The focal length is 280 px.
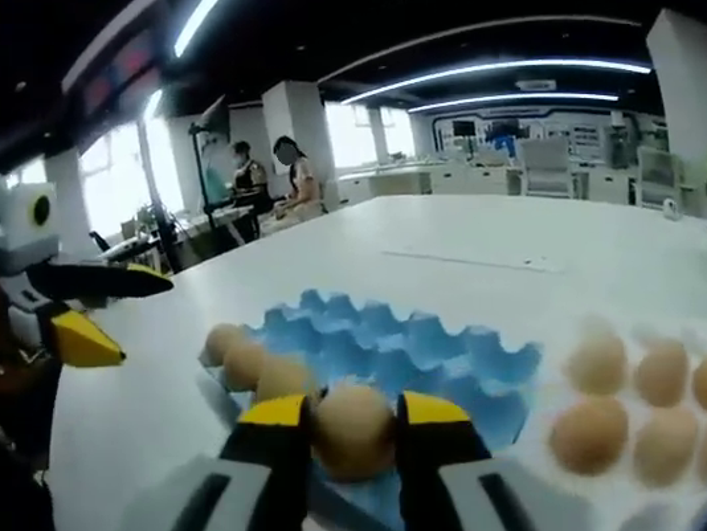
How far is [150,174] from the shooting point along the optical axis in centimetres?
65.6

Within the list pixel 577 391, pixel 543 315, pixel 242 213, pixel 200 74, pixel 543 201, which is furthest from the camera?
pixel 200 74

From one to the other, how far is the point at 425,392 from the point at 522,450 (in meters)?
0.072

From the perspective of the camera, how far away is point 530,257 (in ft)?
1.137

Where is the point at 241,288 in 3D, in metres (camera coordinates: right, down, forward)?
(-0.183, 0.037, 0.430)

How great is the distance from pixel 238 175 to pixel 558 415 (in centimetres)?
288.6

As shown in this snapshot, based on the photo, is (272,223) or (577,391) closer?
(577,391)

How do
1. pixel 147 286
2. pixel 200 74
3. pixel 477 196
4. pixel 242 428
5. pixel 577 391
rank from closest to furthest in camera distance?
pixel 242 428
pixel 577 391
pixel 147 286
pixel 477 196
pixel 200 74

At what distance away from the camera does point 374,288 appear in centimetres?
35.0

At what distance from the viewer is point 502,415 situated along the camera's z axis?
0.117 meters

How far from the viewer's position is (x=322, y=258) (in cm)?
49.9

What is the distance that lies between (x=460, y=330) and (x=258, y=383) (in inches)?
6.92

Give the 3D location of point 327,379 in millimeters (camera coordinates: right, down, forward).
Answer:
(-17, 74, 170)

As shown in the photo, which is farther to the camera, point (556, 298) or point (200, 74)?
point (200, 74)

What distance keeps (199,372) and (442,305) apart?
261 millimetres

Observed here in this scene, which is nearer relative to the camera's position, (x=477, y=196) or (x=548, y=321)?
(x=548, y=321)

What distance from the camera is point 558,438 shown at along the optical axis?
8.1 centimetres

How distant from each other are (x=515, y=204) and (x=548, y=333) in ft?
1.951

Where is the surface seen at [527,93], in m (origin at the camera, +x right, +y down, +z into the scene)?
(3.736, -3.713, 4.252)

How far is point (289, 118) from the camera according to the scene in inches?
144.22

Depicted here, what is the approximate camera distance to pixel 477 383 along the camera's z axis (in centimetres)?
13.8

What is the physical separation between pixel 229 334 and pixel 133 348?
9.16 inches

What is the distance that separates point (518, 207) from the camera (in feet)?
2.101
